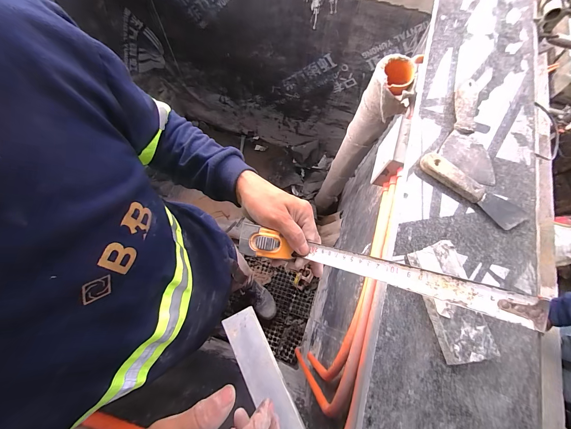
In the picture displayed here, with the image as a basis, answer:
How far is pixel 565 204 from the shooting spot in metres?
1.525

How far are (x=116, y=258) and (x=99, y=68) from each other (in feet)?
0.558

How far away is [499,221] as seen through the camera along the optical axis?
38.8 cm

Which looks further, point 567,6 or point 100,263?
point 567,6

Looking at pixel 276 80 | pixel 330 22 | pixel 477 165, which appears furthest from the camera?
pixel 276 80

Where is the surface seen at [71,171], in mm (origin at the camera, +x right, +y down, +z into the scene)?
(-163, -33, 192)

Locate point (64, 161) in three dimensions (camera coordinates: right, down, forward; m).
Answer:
(-0.165, -0.040, 0.189)

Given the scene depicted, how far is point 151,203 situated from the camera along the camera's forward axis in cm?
27.3

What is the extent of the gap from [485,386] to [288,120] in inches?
54.22

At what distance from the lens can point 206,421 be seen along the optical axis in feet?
0.625

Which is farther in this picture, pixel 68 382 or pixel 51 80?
pixel 68 382

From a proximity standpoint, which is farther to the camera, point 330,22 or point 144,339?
point 330,22

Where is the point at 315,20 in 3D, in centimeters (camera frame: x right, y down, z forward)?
(10.8, -70.3, 91.3)

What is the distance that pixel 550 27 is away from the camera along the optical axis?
3.421 ft

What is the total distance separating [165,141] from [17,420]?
0.316 m

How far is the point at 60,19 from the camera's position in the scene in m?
0.195

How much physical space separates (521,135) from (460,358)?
15.71 inches

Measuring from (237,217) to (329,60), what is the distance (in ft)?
3.036

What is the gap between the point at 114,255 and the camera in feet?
0.737

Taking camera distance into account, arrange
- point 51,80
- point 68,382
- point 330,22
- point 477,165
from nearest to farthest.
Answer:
point 51,80, point 68,382, point 477,165, point 330,22

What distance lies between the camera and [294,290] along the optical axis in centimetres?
141.8

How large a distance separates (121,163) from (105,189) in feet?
0.113

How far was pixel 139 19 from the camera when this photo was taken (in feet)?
3.776
